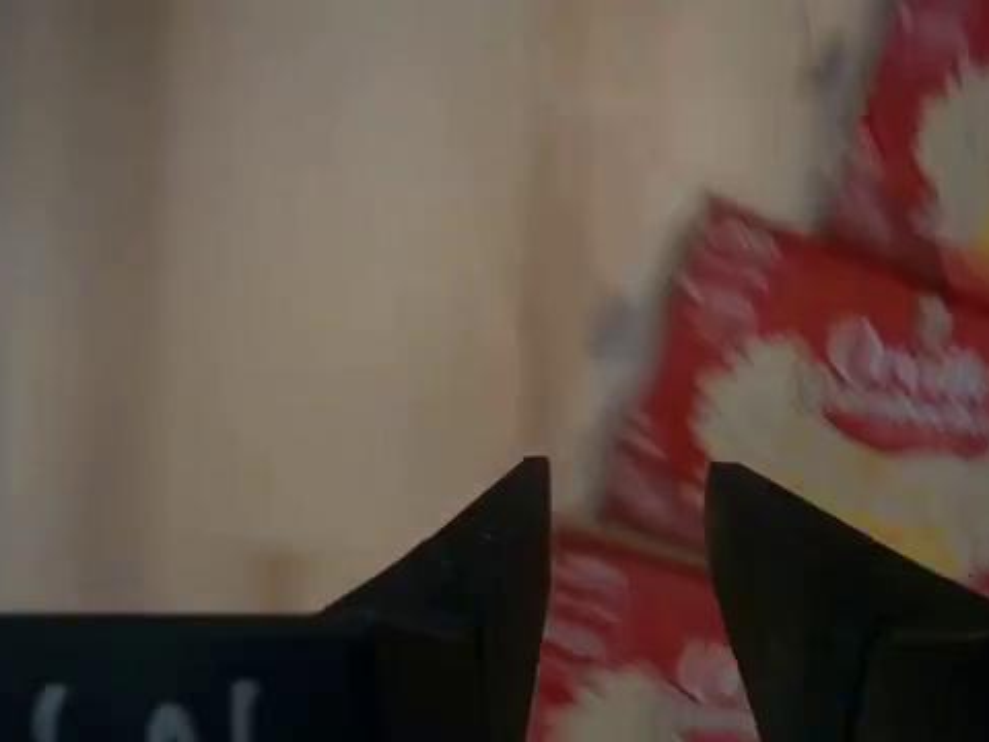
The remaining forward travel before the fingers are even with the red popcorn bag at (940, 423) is 0.101 meters.
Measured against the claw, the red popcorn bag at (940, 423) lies right.
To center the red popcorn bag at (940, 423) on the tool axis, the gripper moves 0.107 meters right and 0.032 meters down.
